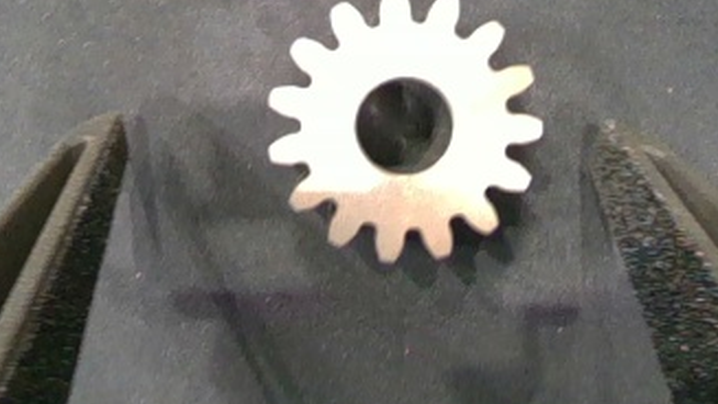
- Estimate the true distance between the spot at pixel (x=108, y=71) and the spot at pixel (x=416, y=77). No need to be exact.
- About 0.06 meters.
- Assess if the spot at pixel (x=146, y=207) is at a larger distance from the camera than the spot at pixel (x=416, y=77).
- Yes.
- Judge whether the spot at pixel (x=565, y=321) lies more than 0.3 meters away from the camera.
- No.
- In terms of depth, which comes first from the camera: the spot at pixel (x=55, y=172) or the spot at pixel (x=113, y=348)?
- The spot at pixel (x=55, y=172).
